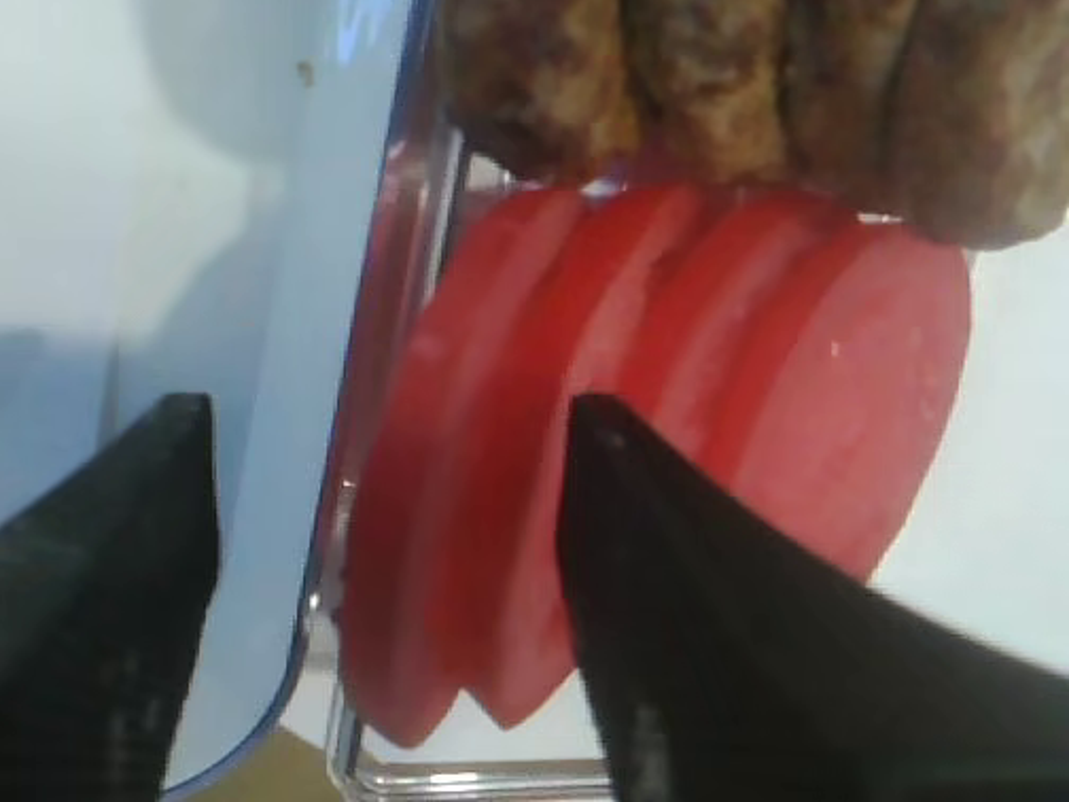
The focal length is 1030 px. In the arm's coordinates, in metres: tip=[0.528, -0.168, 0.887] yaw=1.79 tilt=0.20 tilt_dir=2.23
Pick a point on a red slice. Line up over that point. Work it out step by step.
Red slice: at (401, 684)
Going straight down, the gripper lands at: (371, 419)
Gap right in the picture ≈ 0.004 m
Gap up in the picture ≈ -0.037 m
Picture right, in the arm's axes = (cos(yaw), sin(yaw)) = (cos(1.79), sin(1.79)) = (-0.217, 0.976)
Picture up, in the arm's axes = (-sin(yaw), cos(yaw)) = (-0.976, -0.217)
Move = gap right × picture right + gap up × picture up = 0.004 × (-0.217, 0.976) + (-0.037) × (-0.976, -0.217) = (0.035, 0.012) m
Target = tip + move = (0.528, -0.168) + (0.035, 0.012) = (0.563, -0.156) m
Length of the move = √(0.035² + 0.012²) = 0.037 m
Lined up before the move (within 0.02 m)? 0.037 ≥ 0.02, so no
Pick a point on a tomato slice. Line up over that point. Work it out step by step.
Tomato slice: at (575, 329)
Going straight down, the gripper lands at: (371, 419)
Gap right in the picture ≈ 0.027 m
Gap up in the picture ≈ 0.011 m
Picture right, in the arm's axes = (cos(yaw), sin(yaw)) = (cos(1.79), sin(1.79)) = (-0.217, 0.976)
Picture up, in the arm's axes = (-sin(yaw), cos(yaw)) = (-0.976, -0.217)
Move = gap right × picture right + gap up × picture up = 0.027 × (-0.217, 0.976) + 0.011 × (-0.976, -0.217) = (-0.017, 0.024) m
Target = tip + move = (0.528, -0.168) + (-0.017, 0.024) = (0.511, -0.144) m
Length of the move = √((-0.017)² + 0.024²) = 0.029 m
Lined up before the move (within 0.02 m)? 0.029 ≥ 0.02, so no
